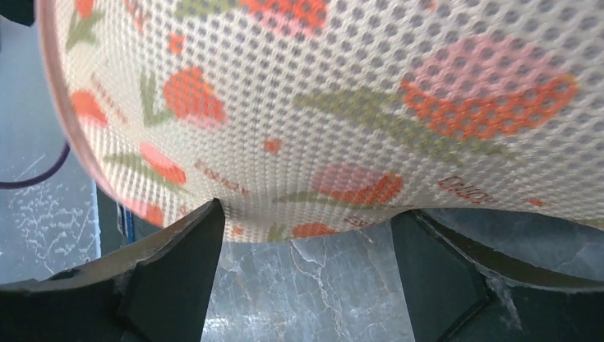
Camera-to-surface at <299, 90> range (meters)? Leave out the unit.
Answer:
0.089
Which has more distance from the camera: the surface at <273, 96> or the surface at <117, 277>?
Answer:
surface at <273, 96>
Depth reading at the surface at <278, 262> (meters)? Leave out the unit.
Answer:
0.232
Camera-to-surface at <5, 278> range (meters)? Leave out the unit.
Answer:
0.515
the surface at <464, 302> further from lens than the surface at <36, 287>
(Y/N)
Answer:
Y
